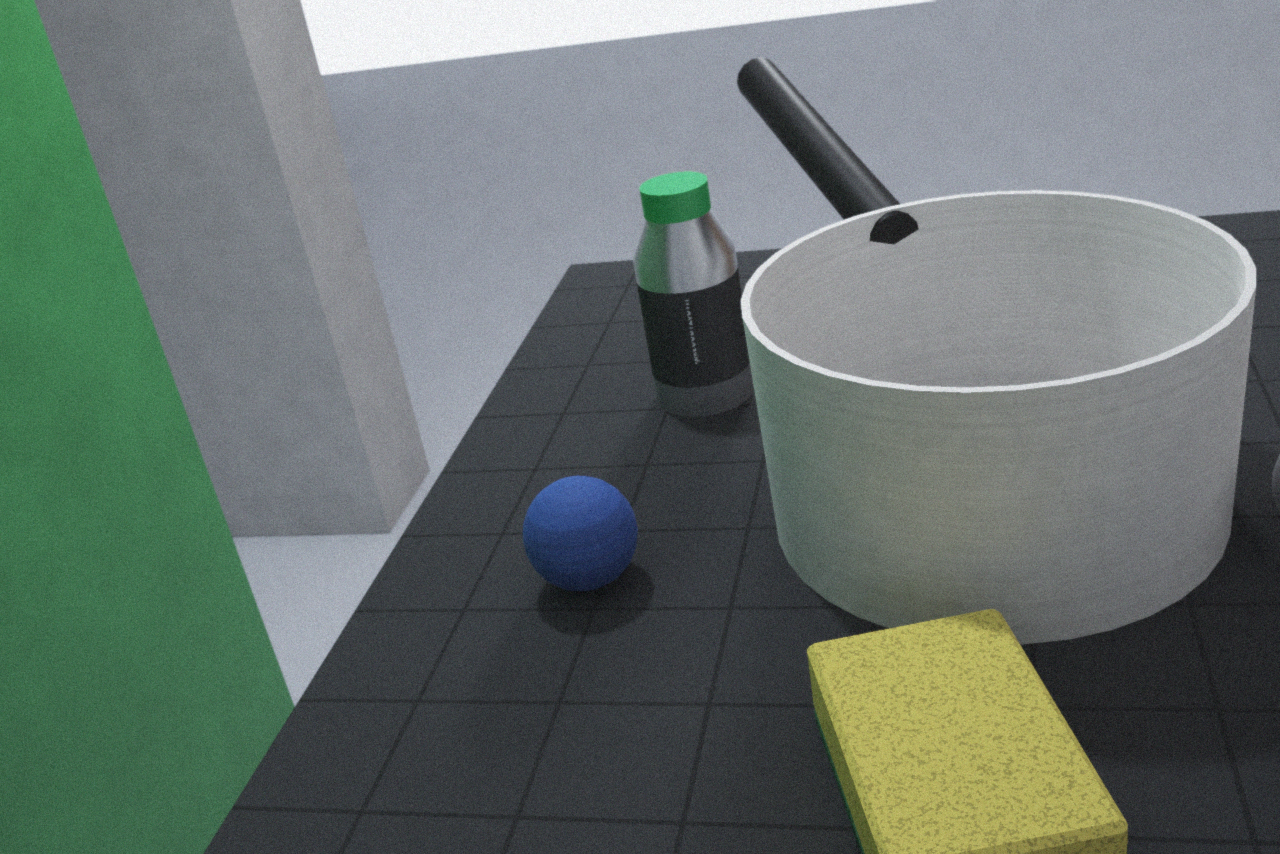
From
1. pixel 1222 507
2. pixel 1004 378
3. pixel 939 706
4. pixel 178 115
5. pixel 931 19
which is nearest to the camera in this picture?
pixel 939 706

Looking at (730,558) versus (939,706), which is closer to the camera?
(939,706)

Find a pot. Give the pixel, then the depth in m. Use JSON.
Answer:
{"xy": [995, 465], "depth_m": 0.388}

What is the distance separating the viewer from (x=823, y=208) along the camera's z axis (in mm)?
3034

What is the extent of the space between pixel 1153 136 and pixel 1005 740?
309.2 centimetres

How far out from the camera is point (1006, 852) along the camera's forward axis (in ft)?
1.020

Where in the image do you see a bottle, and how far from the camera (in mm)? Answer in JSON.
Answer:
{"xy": [690, 299], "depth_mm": 565}

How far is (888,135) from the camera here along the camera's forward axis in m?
3.446

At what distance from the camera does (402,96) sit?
4.803 meters

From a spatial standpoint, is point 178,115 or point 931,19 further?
point 931,19

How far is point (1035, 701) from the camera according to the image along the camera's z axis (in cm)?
35.2

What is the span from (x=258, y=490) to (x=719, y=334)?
1.618 m

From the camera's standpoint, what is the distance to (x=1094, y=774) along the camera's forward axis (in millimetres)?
327

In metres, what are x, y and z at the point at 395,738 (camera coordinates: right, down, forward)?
(-0.081, 0.103, 0.429)

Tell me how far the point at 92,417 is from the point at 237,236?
1063mm

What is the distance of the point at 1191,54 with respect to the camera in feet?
11.998

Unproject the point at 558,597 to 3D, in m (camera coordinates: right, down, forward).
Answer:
(-0.031, 0.064, 0.485)

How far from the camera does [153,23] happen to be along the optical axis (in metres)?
1.694

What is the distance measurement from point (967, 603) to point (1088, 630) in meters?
0.040
